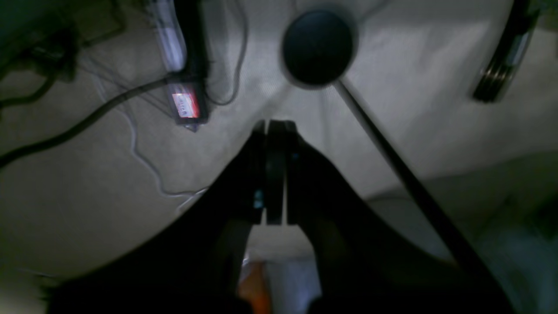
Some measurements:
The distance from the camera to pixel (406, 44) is 22.3 cm.
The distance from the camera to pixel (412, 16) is 20.9 cm.
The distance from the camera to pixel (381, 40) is 22.0 cm.
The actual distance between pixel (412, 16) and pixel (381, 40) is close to 3.0 cm.
